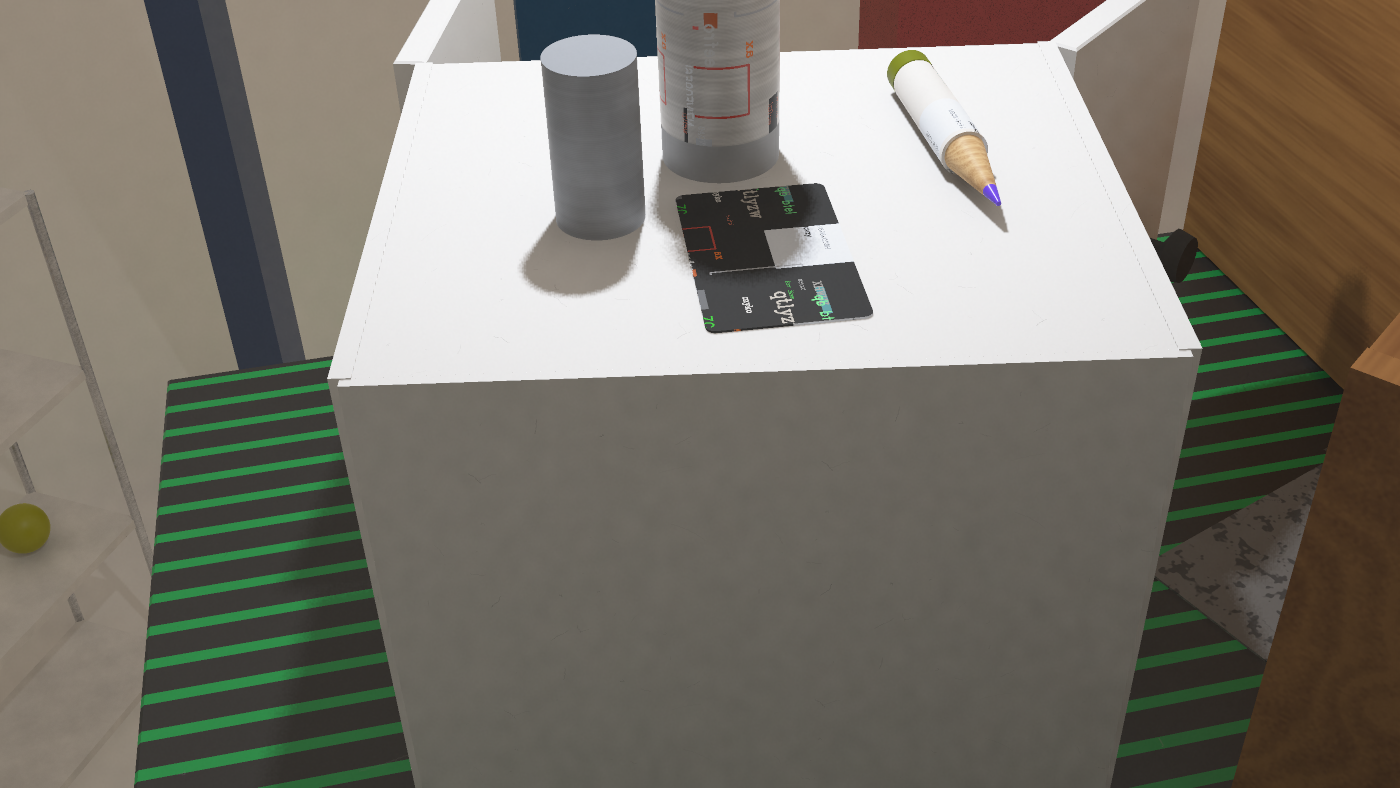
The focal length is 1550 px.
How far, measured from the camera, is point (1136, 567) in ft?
1.724

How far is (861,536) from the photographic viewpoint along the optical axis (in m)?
0.514

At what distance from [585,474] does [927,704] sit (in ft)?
0.538

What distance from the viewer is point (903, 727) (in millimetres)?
572

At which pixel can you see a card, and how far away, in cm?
[770, 259], 52.0 cm

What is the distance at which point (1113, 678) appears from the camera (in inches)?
22.00

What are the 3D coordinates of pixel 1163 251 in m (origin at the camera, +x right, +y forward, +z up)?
(0.230, 0.770, 0.071)

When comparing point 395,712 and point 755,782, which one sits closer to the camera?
point 755,782

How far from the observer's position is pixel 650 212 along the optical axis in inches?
21.58

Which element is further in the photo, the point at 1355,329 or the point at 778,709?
the point at 1355,329

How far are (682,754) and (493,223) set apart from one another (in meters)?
0.208

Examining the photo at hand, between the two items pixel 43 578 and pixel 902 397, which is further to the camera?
pixel 43 578

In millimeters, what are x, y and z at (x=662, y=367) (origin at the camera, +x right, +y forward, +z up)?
(-11, 475, 8)

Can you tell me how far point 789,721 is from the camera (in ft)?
1.867

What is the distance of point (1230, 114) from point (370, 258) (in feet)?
2.124

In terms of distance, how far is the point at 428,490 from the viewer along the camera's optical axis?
49.7 cm

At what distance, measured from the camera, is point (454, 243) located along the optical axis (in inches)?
21.07

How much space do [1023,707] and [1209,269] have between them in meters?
0.551
